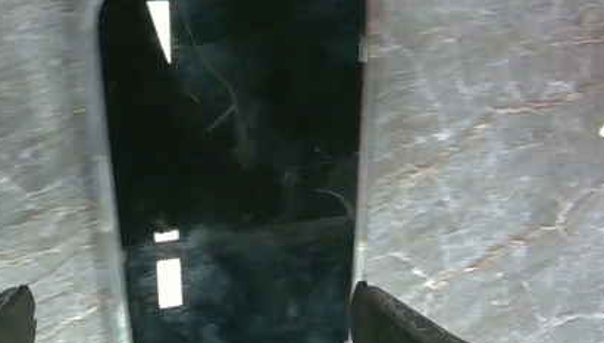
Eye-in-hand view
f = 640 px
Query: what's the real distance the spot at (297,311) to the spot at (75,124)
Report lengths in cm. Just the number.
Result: 8.6
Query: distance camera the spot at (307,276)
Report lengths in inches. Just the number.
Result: 7.4
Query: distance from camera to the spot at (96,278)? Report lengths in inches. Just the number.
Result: 6.7
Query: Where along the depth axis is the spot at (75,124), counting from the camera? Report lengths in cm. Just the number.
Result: 15.3
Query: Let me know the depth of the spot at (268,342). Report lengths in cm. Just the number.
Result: 19.1
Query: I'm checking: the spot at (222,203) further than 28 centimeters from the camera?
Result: no
